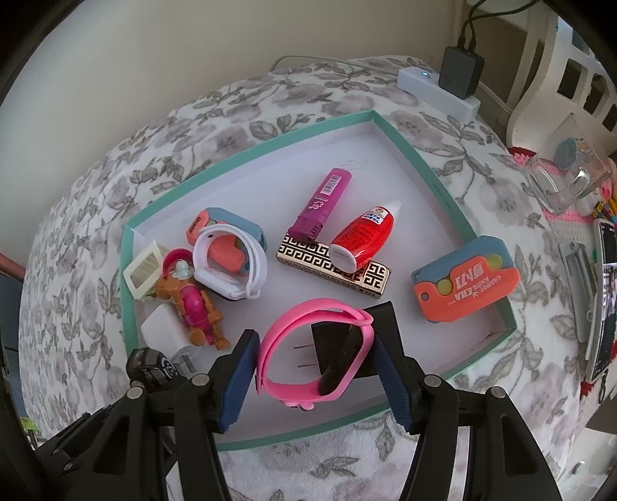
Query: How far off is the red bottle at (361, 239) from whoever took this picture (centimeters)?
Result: 14.2cm
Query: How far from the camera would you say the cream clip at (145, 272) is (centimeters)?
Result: 17.6cm
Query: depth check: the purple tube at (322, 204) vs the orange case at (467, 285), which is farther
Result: the purple tube
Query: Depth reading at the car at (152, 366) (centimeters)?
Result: 12.0cm
